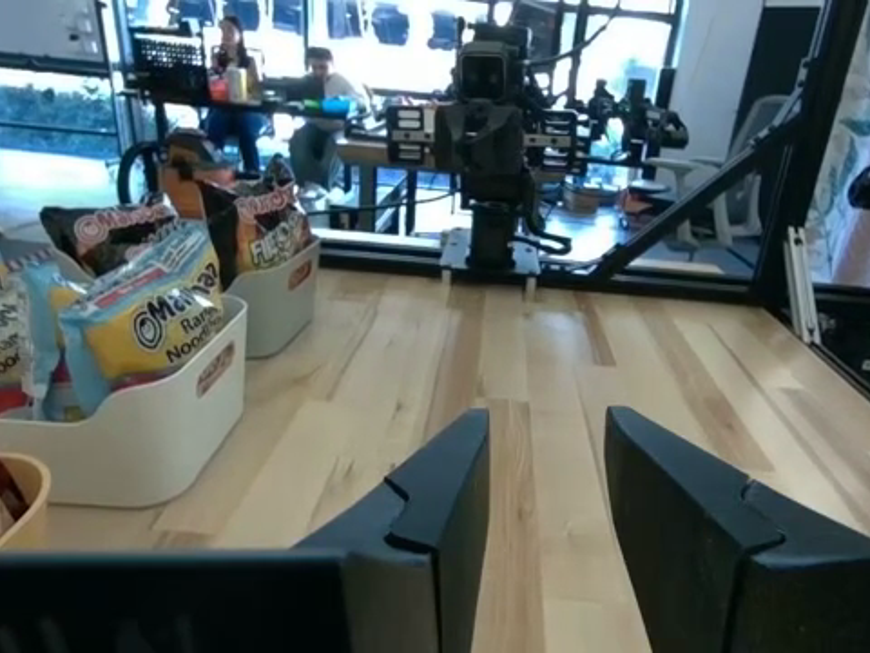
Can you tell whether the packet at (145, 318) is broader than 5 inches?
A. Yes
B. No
B. No
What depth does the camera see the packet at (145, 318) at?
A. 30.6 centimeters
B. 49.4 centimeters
A. 30.6 centimeters
